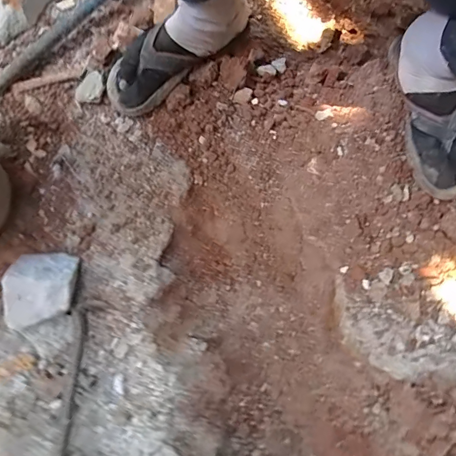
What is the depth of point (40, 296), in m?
0.469
